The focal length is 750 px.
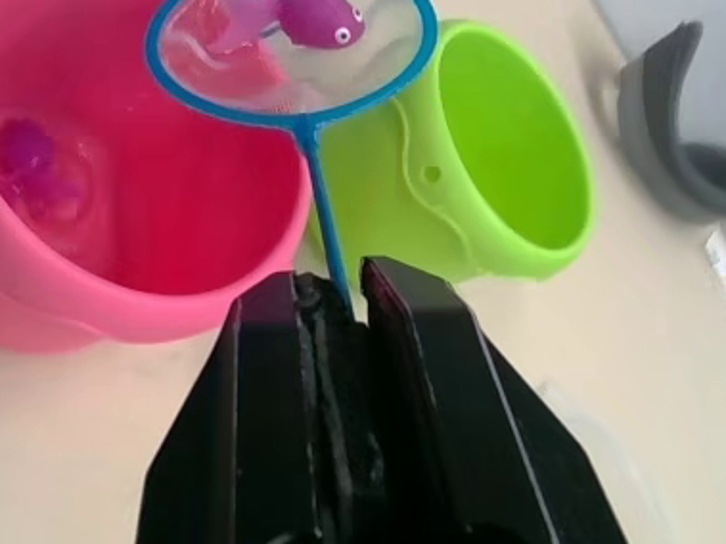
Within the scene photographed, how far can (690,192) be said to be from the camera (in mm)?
609

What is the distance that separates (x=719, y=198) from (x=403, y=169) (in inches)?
16.25

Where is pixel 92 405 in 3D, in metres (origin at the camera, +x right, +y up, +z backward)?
(-0.087, -0.043, -0.238)

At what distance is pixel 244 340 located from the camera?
2.79 inches

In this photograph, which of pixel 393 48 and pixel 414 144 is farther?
pixel 414 144

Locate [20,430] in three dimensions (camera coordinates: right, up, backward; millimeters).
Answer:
(-104, -48, -221)

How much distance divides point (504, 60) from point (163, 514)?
0.298 m

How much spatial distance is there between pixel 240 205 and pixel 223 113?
59mm

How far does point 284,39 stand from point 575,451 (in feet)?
0.503

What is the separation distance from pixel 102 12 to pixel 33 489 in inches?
5.67

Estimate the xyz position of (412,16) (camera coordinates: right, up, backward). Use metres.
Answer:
(0.013, 0.068, -0.198)

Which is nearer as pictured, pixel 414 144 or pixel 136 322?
pixel 136 322

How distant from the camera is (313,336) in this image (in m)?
0.077

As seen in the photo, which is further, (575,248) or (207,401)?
(575,248)

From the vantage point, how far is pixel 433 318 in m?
0.073

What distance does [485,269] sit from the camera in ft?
0.951

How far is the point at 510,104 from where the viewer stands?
13.47 inches

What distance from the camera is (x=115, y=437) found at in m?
0.241

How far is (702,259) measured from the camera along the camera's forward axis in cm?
66.1

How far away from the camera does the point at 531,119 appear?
1.135ft

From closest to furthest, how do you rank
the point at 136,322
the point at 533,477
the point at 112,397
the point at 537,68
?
1. the point at 533,477
2. the point at 136,322
3. the point at 112,397
4. the point at 537,68

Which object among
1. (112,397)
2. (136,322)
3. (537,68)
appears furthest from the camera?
(537,68)
